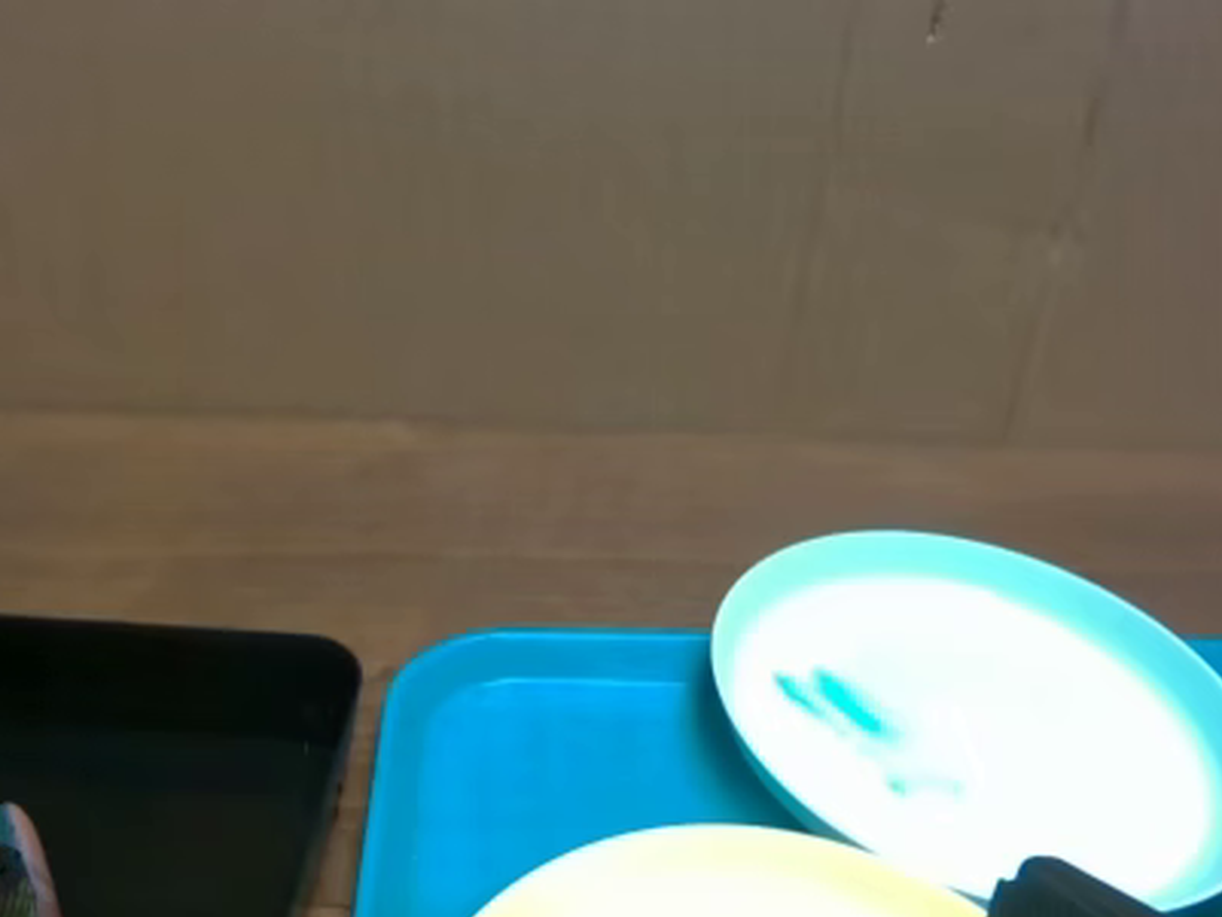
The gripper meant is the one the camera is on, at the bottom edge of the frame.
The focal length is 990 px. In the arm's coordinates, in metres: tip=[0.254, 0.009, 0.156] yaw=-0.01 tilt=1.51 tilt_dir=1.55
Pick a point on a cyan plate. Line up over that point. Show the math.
Cyan plate: at (988, 711)
Where the gripper would land: below the image
Offset right in the image ≈ 0.188 m
Offset up in the image ≈ 0.229 m
Image right, in the arm's axes = (cos(yaw), sin(yaw)) = (cos(-0.01), sin(-0.01)) = (1.000, -0.010)
Image up, in the arm's axes = (-sin(yaw), cos(yaw)) = (0.010, 1.000)
Move = offset right · image right + offset up · image up = 0.188 · (1.000, -0.010) + 0.229 · (0.010, 1.000) = (0.190, 0.227) m
Goal = tip + move = (0.254, 0.009) + (0.190, 0.227) = (0.444, 0.236) m
Distance to move = √(0.190² + 0.227²) = 0.296 m
Lined up to begin with (within 0.02 m)? 0.296 ≥ 0.02, so no
